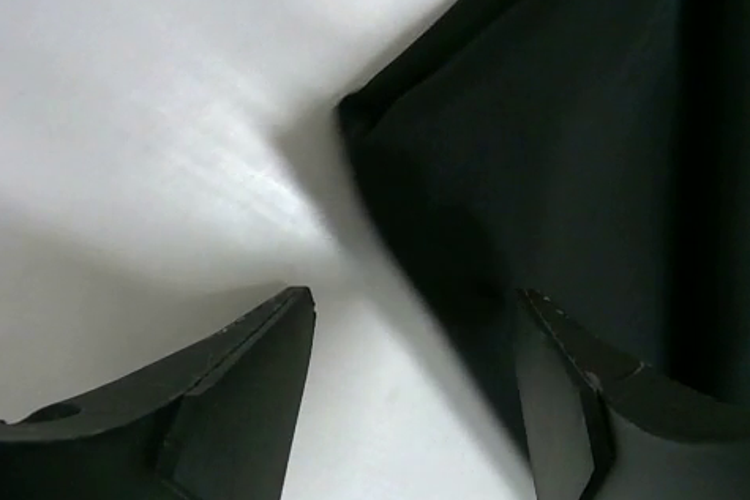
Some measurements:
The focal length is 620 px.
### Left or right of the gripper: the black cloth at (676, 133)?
To grasp the black cloth at (676, 133), the jaws have to slide right.

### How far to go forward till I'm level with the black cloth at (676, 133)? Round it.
Depth-wise, along the approach, the black cloth at (676, 133) lies in front of the fingers by 9 cm.

